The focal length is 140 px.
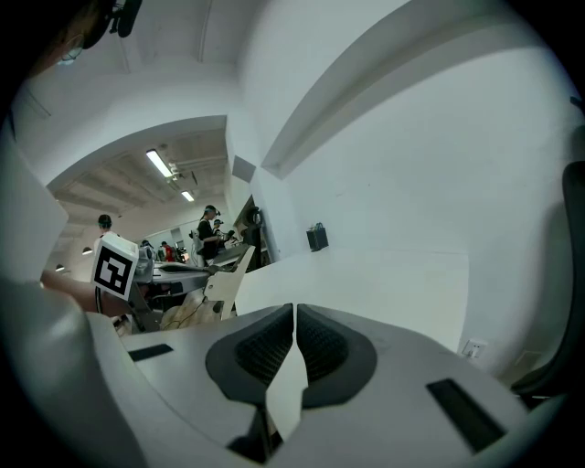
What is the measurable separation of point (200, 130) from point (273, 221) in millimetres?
1396

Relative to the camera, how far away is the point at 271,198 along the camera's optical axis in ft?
3.874

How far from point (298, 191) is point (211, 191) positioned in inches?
196.74

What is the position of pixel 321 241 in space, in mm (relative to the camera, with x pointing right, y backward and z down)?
(181, -870, 41)

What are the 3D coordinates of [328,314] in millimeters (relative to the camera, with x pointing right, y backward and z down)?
(24, -84, 54)

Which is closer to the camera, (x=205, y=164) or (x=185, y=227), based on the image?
(x=205, y=164)

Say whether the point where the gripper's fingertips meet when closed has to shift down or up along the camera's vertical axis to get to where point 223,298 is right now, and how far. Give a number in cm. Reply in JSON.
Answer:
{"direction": "down", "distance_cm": 6.5}

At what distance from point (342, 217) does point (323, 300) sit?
50.5cm

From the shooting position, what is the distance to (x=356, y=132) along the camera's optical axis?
1.652 ft

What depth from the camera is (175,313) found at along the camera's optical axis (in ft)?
6.352

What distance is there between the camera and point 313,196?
906 millimetres

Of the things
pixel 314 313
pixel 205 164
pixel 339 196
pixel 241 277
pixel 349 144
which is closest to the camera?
pixel 314 313

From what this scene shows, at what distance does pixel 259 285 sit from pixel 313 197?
0.646 m

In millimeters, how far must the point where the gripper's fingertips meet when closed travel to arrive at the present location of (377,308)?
277

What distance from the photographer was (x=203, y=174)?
12.330 feet

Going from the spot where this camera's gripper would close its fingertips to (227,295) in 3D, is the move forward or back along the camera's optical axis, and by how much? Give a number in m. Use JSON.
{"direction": "forward", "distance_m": 0.129}

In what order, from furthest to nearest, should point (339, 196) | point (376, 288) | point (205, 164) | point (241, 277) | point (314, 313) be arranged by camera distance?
point (205, 164) → point (339, 196) → point (376, 288) → point (241, 277) → point (314, 313)

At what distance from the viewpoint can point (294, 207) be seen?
1159 millimetres

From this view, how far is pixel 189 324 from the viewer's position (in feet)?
5.258

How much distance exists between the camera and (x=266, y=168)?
1.162m

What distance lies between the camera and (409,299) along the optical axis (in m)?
0.244

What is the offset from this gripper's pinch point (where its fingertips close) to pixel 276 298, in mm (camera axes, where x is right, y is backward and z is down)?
(-48, -326, 156)

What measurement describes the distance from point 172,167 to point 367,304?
4.294 metres

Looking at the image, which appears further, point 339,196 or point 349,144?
point 339,196

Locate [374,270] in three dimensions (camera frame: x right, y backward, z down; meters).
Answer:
(0.282, -0.432, 0.121)

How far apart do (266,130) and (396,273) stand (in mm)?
1145

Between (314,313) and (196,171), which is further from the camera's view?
(196,171)
